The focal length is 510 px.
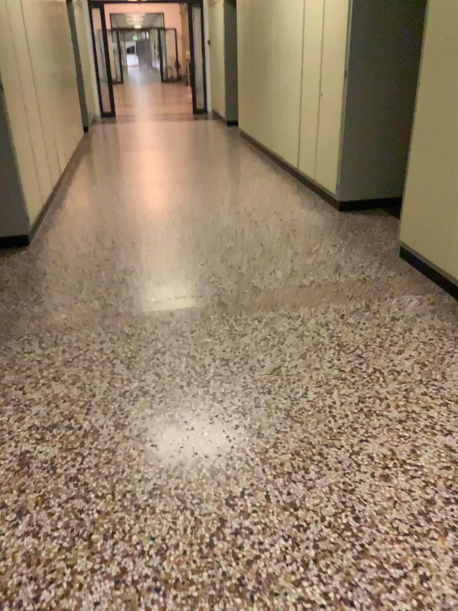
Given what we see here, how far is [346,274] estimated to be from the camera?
339 centimetres

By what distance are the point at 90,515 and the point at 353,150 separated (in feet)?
12.2

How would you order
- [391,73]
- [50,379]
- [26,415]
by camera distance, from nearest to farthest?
1. [26,415]
2. [50,379]
3. [391,73]

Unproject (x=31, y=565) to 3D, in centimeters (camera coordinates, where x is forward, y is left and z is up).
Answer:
(151, 58, -79)

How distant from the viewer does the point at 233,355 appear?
2537mm

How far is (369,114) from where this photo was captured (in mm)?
4324

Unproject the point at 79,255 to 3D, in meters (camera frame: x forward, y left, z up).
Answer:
(3.84, 1.13, 0.33)

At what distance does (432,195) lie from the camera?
307cm

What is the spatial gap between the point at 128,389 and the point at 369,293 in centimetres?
161

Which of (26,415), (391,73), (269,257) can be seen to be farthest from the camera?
(391,73)

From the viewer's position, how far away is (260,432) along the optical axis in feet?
6.64

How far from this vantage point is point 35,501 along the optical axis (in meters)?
1.72

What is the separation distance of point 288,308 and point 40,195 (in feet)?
9.42

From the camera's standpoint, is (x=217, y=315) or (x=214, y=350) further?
(x=217, y=315)

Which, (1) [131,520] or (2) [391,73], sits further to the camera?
(2) [391,73]

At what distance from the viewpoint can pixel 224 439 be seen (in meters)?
1.99

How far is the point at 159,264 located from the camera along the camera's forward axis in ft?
11.9

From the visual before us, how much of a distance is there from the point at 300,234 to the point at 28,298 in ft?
7.02

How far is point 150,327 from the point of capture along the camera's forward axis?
9.21 ft

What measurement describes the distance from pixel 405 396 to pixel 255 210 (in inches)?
111

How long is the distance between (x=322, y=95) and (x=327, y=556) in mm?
4240

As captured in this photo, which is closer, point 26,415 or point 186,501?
point 186,501

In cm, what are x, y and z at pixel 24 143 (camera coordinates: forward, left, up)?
(404, 162, 124)
